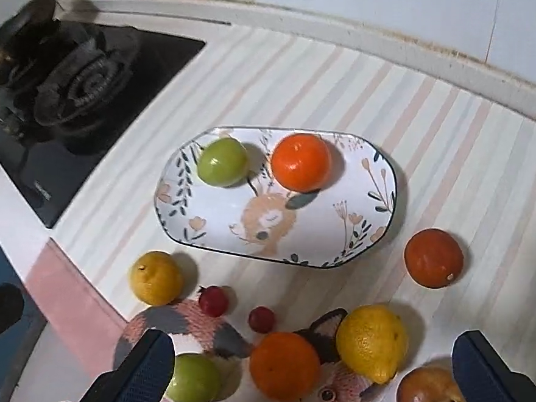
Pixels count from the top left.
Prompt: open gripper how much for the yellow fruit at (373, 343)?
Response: Around 6.2 cm

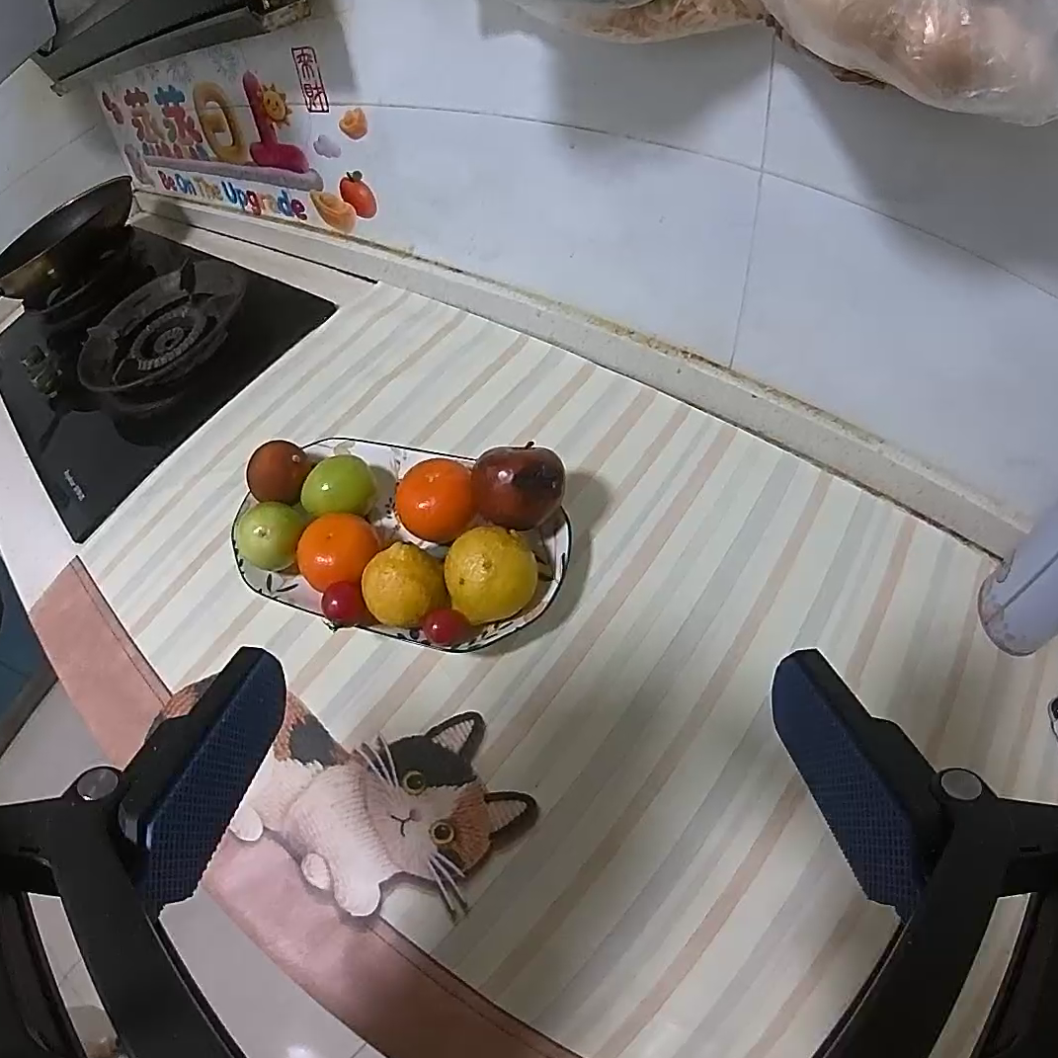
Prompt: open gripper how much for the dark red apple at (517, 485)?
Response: Around 6.3 cm

